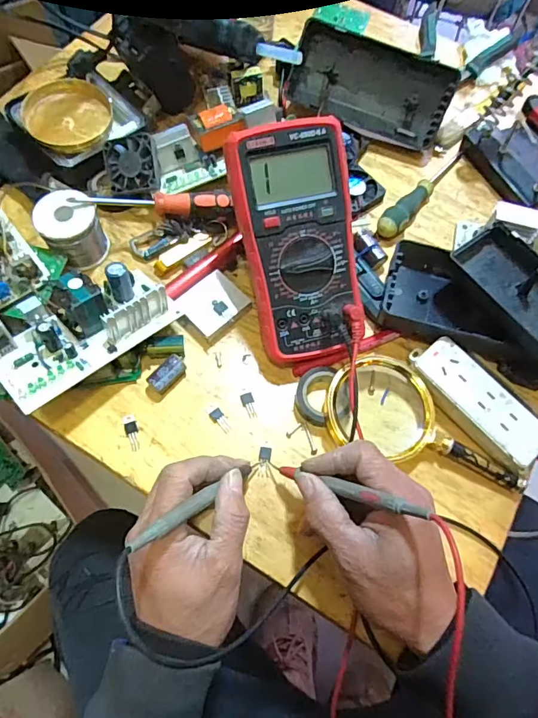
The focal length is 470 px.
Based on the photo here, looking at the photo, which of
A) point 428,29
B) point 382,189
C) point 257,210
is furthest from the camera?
point 428,29

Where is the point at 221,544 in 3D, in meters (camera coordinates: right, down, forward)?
(-0.031, 0.120, 0.303)

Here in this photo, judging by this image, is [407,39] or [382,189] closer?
[382,189]

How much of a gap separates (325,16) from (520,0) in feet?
2.540

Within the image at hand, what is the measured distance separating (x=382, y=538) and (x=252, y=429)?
0.142 m

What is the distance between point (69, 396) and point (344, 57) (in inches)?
17.76

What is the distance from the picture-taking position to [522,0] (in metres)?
1.023

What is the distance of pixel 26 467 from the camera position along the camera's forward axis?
30.90 inches

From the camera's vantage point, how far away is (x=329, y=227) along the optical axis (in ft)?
1.223

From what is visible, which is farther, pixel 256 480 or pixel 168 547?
pixel 256 480

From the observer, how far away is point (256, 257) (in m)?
0.369

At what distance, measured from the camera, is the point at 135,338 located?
38.9 centimetres

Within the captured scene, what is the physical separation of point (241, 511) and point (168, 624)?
7.9cm

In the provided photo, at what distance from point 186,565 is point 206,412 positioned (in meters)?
0.135

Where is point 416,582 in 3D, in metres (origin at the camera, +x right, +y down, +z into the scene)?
(0.091, 0.138, 0.291)

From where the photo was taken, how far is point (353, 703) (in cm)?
71.4

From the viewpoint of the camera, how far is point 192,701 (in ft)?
0.954

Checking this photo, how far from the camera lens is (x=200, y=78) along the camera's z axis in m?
0.540

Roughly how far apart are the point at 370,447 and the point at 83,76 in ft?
1.529

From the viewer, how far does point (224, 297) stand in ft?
1.382

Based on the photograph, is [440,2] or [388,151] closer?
[388,151]

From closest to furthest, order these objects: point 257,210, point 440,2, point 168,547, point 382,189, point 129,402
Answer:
point 168,547, point 257,210, point 129,402, point 382,189, point 440,2

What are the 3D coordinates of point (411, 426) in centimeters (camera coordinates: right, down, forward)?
(12.2, 5.8, 40.2)
